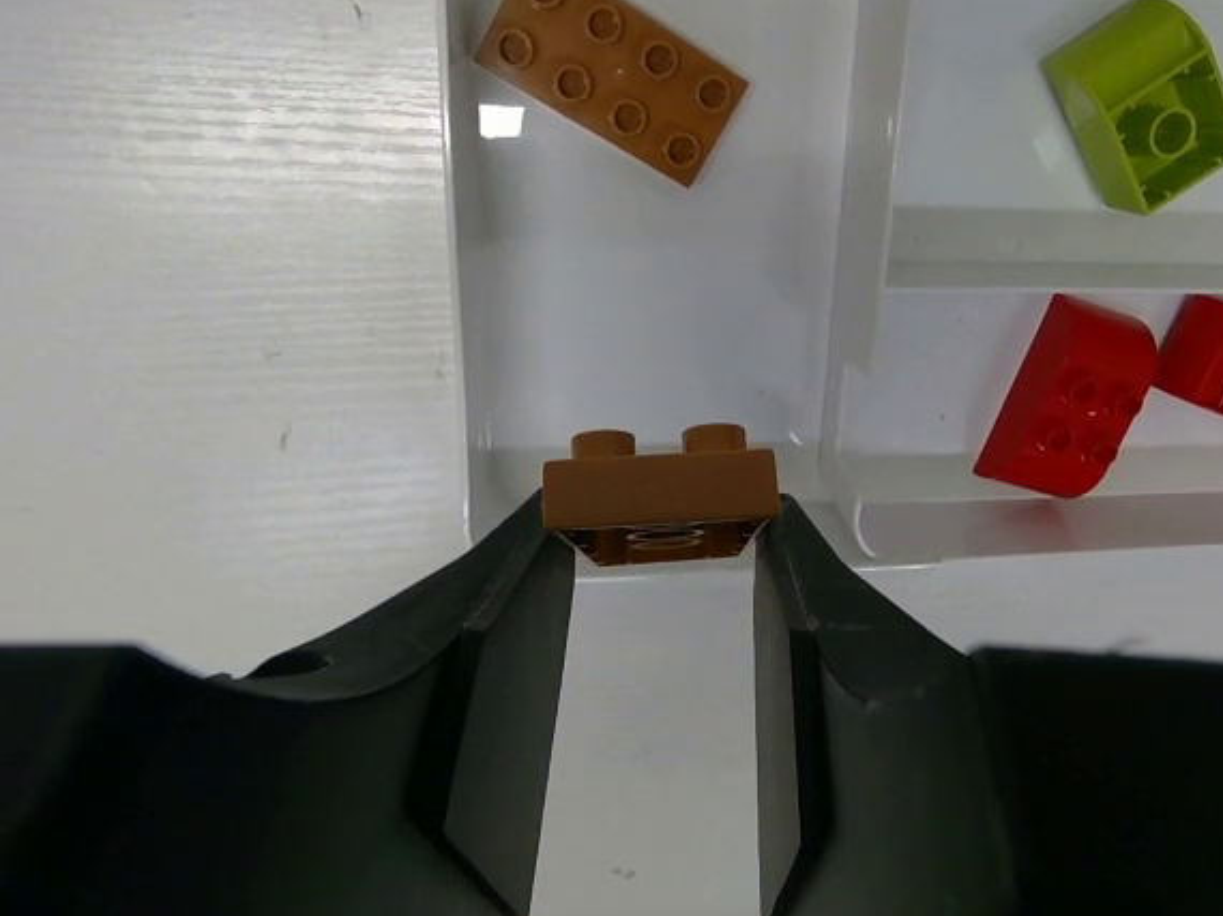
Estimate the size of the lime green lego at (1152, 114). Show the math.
Physical size ≈ 5.0 cm
Edge pixels: (1105, 20), (1188, 187)
Apparent size = √((1188 − 1105)² + (187 − 20)²) = 186 px
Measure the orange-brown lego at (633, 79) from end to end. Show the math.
Physical size ≈ 6.3 cm
Edge pixels: (502, 0), (721, 132)
Apparent size = √((721 − 502)² + (132 − 0)²) = 256 px
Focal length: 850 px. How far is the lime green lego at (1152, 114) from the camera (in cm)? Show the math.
Depth = focal length × physical size ÷ apparent size = 850 × 5.0 ÷ 186 = 22.8 cm
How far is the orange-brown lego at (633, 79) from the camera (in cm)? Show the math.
Depth = focal length × physical size ÷ apparent size = 850 × 6.3 ÷ 256 = 20.9 cm
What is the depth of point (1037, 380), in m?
0.26
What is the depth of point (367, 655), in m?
0.07
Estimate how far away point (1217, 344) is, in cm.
25.3
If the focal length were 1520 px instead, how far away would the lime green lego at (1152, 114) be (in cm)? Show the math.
Depth = focal length × physical size ÷ apparent size = 1520 × 5.0 ÷ 186 = 40.9 cm
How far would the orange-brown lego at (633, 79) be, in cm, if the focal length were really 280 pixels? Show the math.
Depth = focal length × physical size ÷ apparent size = 280 × 6.3 ÷ 256 = 6.9 cm
